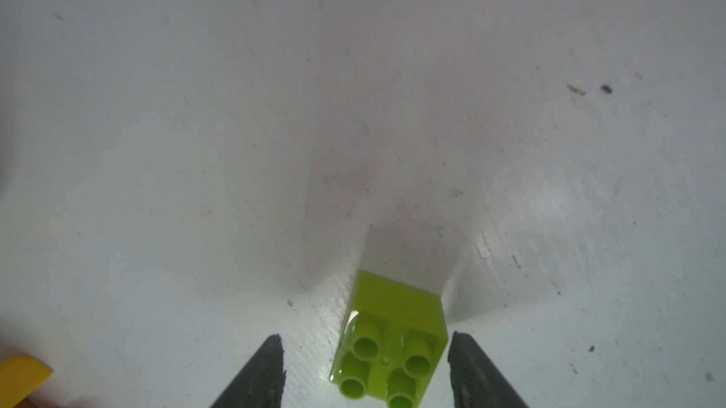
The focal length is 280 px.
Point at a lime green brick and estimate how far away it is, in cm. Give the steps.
Location: (392, 343)
Endpoints: (342, 329), (438, 361)
Span in pixels = √((438 - 342)² + (361 - 329)²) = 101 px
True span ≈ 3.0 cm
Depth = focal length · true span / span in pixels = 280 · 3.0 / 101 = 8.3 cm
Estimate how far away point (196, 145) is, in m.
0.095
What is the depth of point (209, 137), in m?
0.094
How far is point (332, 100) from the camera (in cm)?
8.6
